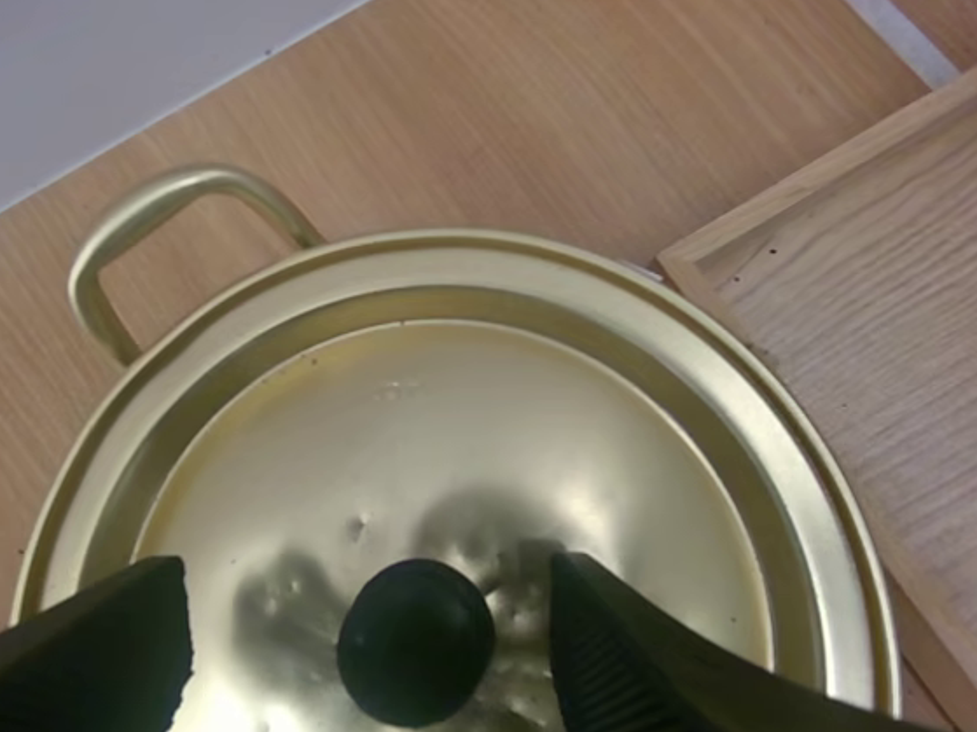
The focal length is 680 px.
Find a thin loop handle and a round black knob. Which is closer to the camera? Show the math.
Thin loop handle: pixel (166, 215), depth ≈ 14.1 cm
Round black knob: pixel (413, 642), depth ≈ 10.8 cm
Depths: 10.8 < 14.1
Closer: round black knob
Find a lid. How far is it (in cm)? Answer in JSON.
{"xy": [446, 451], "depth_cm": 14.5}
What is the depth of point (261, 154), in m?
0.24
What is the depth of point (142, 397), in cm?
14.8
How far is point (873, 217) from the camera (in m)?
0.21
